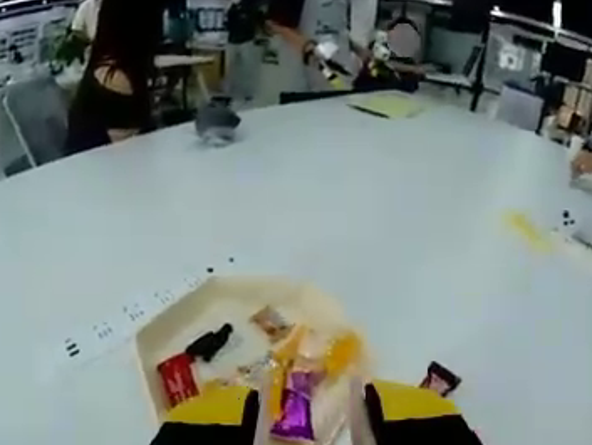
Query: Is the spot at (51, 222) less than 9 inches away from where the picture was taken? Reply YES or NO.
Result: NO
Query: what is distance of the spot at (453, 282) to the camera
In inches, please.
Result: Roughly 17.4 inches.
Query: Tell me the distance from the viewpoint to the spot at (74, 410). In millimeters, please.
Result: 242 millimeters.
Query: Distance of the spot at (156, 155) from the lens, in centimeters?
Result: 75.9 centimeters.
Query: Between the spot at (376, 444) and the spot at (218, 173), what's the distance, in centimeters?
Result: Straight line: 65.6 centimeters.
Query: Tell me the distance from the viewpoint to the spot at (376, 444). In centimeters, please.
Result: Estimated at 7.1 centimeters.
